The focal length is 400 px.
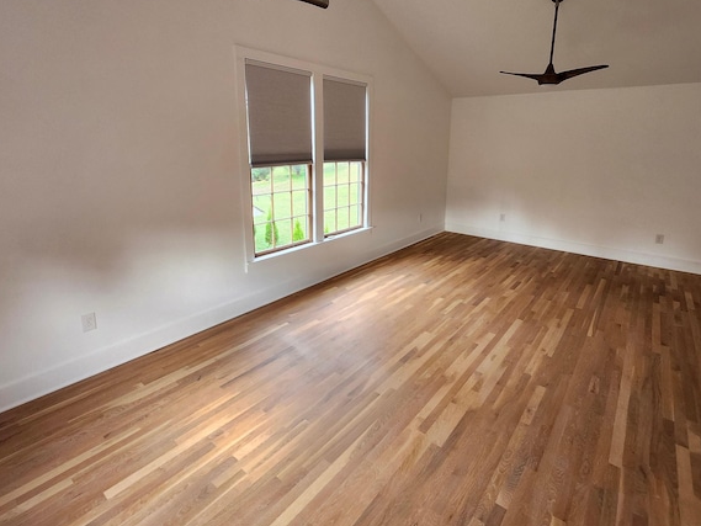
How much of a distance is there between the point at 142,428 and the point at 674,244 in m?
6.10

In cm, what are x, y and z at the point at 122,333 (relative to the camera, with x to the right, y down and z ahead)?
(-164, 51, 291)

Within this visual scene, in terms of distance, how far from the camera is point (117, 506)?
70.0 inches

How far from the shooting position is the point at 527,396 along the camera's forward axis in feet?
8.34

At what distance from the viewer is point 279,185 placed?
3.90 meters

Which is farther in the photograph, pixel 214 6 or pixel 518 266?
pixel 518 266

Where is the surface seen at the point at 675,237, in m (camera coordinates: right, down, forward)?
(4.13, -0.33, 5.02)

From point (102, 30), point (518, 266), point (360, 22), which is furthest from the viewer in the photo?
point (518, 266)

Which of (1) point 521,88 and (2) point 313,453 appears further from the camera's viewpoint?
(1) point 521,88

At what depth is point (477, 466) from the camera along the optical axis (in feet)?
6.52

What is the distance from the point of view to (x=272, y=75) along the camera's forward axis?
139 inches

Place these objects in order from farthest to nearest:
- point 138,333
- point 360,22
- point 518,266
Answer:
point 518,266 > point 360,22 > point 138,333

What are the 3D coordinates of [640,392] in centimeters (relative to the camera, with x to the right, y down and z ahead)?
(190, 85, 258)

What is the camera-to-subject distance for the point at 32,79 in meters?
2.25

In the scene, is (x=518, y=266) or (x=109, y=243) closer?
(x=109, y=243)

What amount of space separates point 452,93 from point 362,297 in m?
4.05

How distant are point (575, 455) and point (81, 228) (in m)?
3.16

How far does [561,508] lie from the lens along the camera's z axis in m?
1.76

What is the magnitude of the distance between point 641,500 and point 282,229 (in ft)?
10.9

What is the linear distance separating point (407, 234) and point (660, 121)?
3435 mm

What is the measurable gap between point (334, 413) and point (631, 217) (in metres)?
5.06

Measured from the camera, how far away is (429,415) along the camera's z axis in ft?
7.73

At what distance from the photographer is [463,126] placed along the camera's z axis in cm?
651
